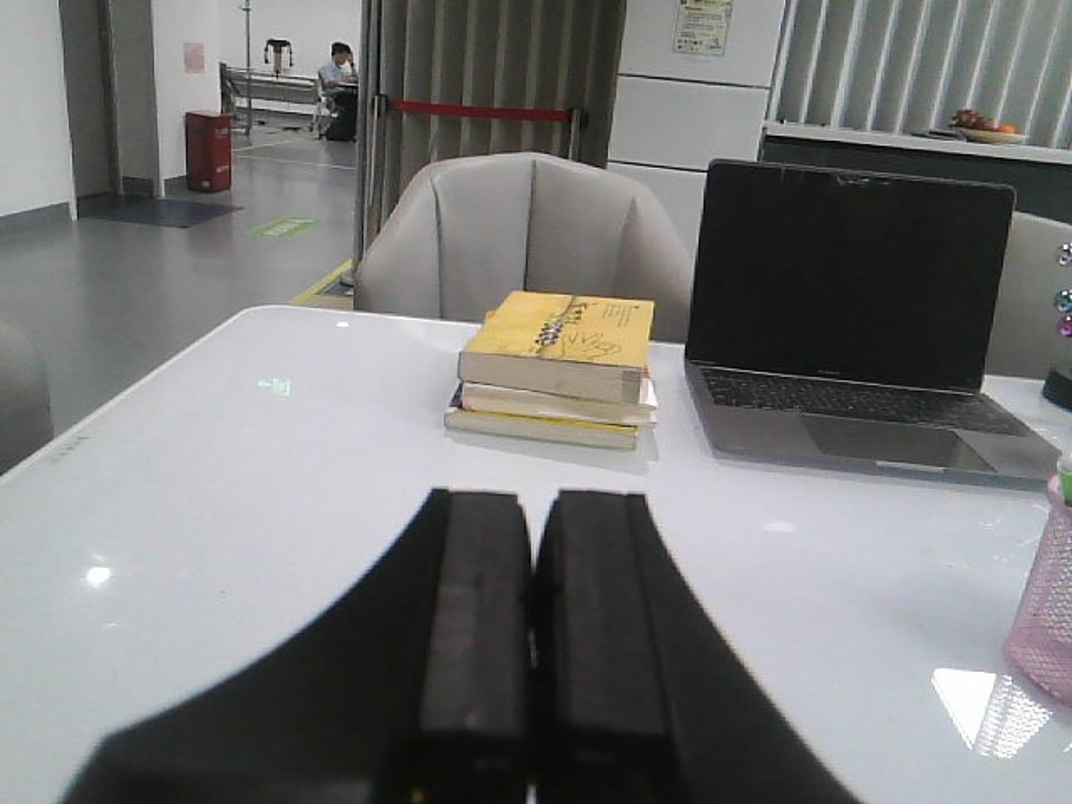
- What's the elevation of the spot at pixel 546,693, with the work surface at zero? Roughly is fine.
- 21 cm
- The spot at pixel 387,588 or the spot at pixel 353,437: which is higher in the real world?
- the spot at pixel 387,588
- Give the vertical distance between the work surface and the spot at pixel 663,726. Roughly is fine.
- 22 cm
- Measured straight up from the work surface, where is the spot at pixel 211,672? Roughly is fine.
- 0 cm
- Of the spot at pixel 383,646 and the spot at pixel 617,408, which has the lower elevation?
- the spot at pixel 617,408
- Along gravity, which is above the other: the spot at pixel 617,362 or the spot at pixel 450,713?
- the spot at pixel 450,713
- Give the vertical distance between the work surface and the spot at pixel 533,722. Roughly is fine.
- 21 cm
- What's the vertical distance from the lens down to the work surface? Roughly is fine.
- 27 cm
